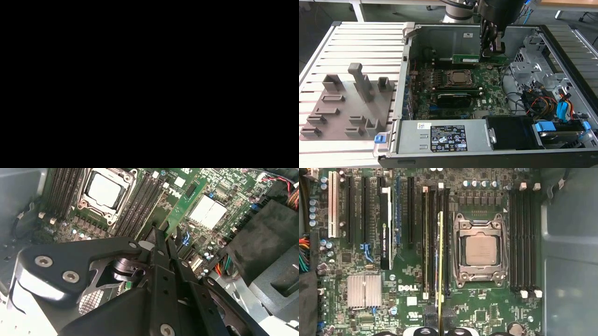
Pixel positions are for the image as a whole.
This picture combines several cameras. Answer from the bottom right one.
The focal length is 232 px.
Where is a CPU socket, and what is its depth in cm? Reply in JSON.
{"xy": [480, 248], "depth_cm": 31.7}
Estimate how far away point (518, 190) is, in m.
0.32
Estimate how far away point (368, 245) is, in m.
0.30
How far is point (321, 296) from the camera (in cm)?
30.5
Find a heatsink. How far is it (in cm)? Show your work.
Location: (363, 290)
Opposite edges: (348, 290), (381, 290)
Size in pixels = 381 − 348 = 33 px
Actual size ≈ 4.3 cm
Depth = focal length × actual size / size in pixels = 232 × 4.3 / 33 = 30.2 cm
